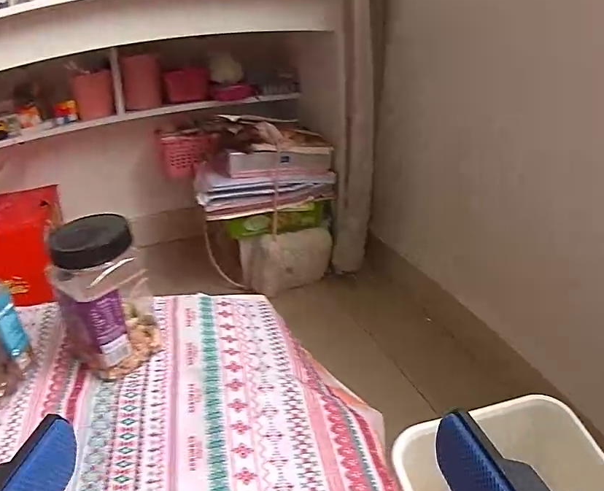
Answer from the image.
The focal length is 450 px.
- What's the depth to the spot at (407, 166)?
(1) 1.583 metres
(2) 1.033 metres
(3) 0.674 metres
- (2) 1.033 metres
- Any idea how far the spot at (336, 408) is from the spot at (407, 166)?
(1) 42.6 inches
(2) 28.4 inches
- (2) 28.4 inches
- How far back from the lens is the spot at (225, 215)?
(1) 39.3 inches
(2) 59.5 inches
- (1) 39.3 inches
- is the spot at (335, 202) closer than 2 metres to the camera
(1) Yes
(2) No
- (1) Yes
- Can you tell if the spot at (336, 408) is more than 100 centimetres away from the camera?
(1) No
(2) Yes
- (1) No
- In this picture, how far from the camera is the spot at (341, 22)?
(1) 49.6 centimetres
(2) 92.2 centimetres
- (2) 92.2 centimetres
